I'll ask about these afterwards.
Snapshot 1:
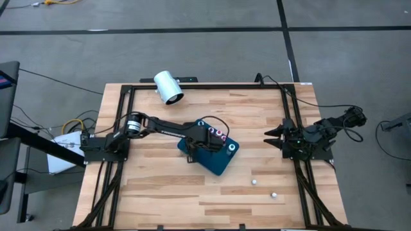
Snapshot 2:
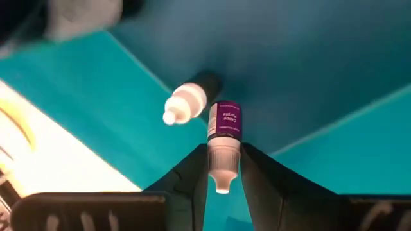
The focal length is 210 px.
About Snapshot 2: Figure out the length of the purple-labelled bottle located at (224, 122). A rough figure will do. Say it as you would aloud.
Five centimetres.
